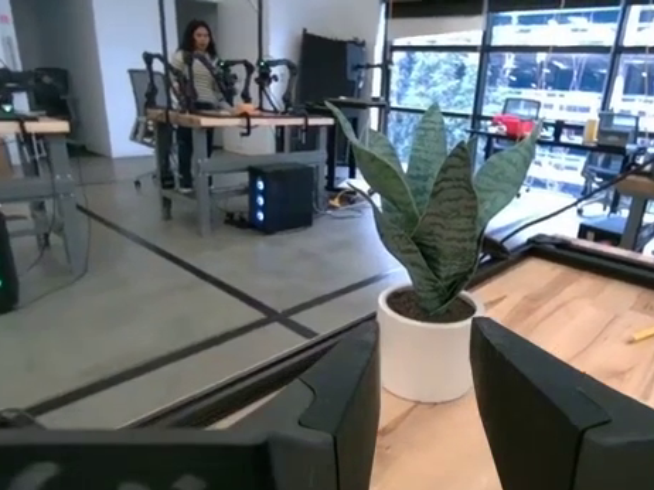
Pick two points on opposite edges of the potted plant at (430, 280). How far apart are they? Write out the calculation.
Physical span: about 25.8 cm
Edges: (429, 401), (433, 105)
Span in pixels = sqrt((433 - 429)^2 + (401 - 105)^2) = 296 px
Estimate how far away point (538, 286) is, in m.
0.675
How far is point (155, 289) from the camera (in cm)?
254.8
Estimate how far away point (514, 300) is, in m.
0.618
